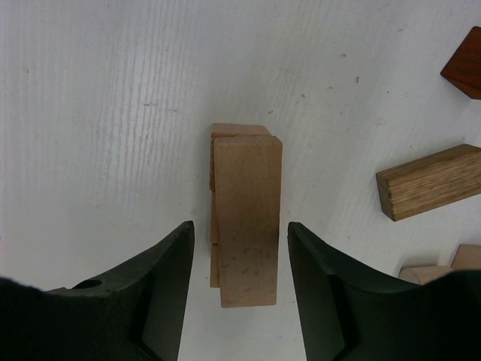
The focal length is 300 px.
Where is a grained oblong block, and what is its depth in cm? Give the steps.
Pixel: (428, 182)
Opposite edges: (424, 156), (440, 206)
Size in pixels = sqrt((440 - 424)^2 + (206 - 156)^2) = 52 px
Actual size: about 3.2 cm
Depth = focal length * actual size / size in pixels = 300 * 3.2 / 52 = 18.5 cm
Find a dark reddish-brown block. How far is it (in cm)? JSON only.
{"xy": [464, 64], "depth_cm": 16.2}
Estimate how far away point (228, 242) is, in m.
0.14
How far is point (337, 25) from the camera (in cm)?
15.5
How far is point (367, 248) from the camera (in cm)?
20.3
